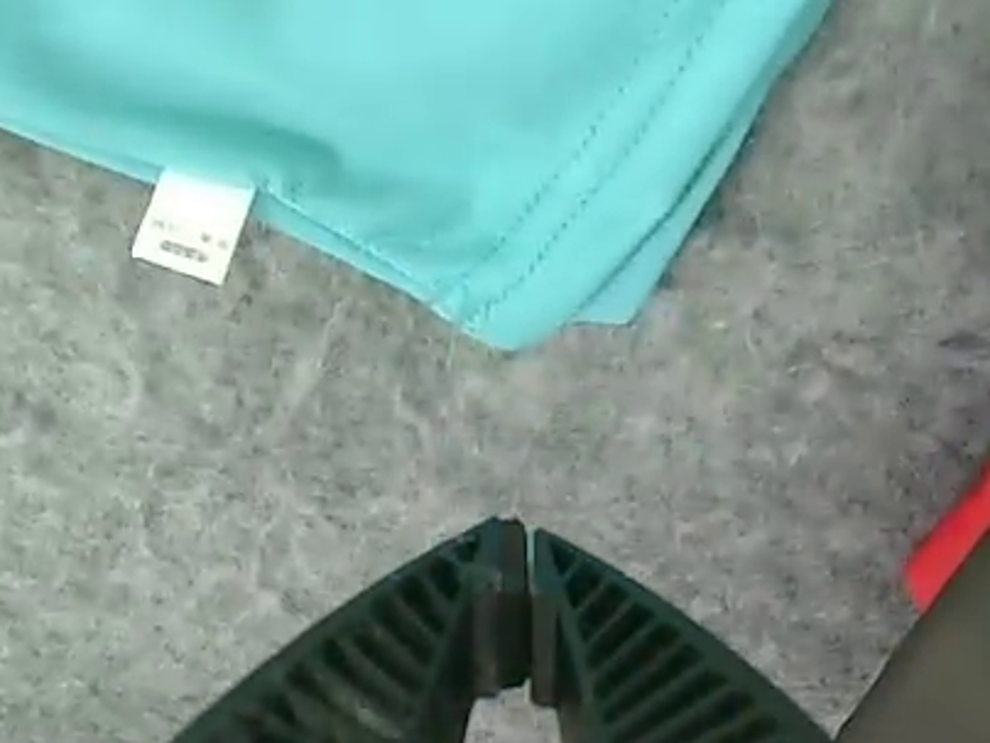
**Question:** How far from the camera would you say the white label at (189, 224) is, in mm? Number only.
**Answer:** 189

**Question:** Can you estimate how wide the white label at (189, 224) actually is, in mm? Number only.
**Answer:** 16

